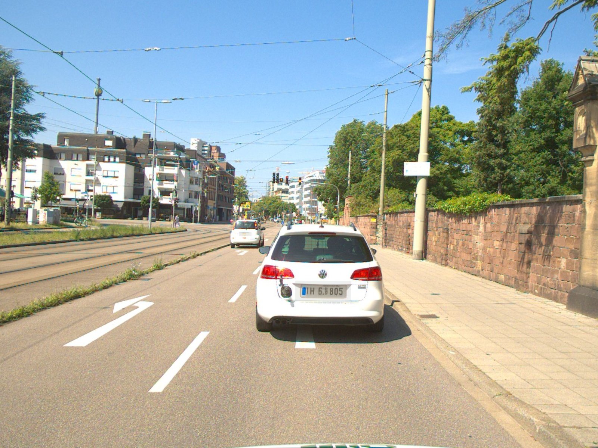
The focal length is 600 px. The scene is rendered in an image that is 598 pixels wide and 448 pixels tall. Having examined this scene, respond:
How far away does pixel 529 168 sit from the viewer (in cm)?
5231

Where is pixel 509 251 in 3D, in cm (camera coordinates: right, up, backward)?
(494, -61, -1405)

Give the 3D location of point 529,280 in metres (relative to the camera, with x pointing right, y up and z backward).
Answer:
(4.93, -1.16, -12.75)

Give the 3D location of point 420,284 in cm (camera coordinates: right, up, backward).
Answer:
(278, -132, -1368)

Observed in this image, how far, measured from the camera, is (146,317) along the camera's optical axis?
30.5 ft

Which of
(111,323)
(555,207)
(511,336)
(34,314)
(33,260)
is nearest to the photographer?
(511,336)

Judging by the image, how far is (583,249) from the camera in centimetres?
1030

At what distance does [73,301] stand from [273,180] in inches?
2105

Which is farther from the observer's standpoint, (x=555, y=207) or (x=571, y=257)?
(x=555, y=207)

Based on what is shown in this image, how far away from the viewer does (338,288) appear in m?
7.12

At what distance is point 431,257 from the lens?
22789 millimetres

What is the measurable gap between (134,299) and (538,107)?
161 ft

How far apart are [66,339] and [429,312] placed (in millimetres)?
5612

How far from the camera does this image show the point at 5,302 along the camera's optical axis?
1007cm

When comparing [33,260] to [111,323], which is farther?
[33,260]

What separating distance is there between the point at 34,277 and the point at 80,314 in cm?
548

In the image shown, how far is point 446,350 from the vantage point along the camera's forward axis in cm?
712

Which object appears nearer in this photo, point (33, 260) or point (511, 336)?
point (511, 336)

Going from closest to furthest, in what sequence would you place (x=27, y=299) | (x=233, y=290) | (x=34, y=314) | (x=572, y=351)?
1. (x=572, y=351)
2. (x=34, y=314)
3. (x=27, y=299)
4. (x=233, y=290)

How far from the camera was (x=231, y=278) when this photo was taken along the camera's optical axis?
51.2ft

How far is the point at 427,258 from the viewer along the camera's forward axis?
22554 mm

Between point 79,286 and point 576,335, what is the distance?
882cm

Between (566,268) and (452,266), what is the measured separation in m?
7.93
